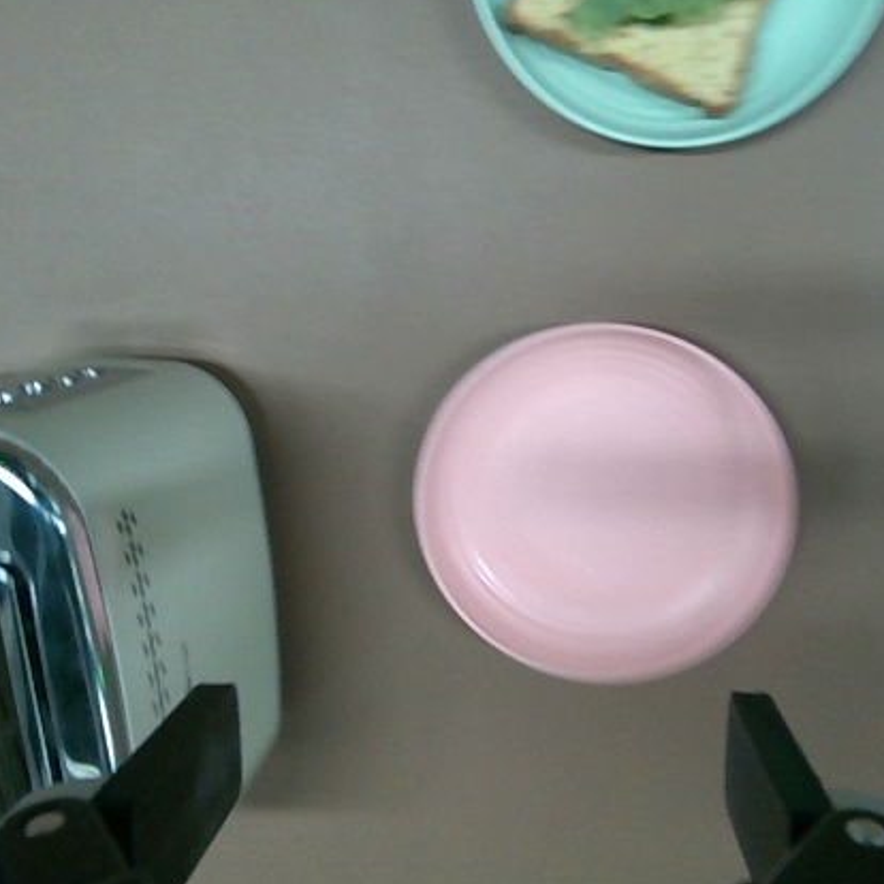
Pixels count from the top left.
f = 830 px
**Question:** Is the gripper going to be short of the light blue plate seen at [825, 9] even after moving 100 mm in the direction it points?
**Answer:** Yes.

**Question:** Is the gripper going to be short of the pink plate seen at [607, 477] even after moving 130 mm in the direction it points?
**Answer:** Yes.

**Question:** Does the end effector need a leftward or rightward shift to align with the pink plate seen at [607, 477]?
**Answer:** right

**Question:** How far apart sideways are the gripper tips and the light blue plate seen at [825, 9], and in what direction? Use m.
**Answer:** 0.146 right

